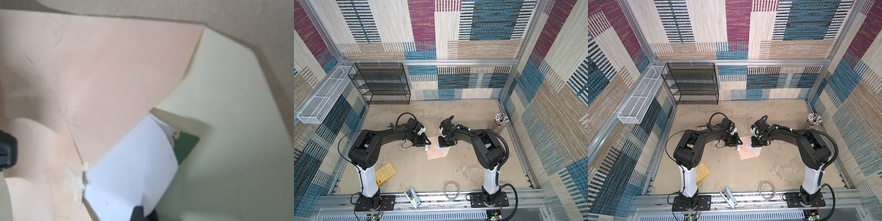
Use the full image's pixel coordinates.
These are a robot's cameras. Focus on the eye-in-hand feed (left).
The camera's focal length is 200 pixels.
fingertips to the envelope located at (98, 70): 3 in.
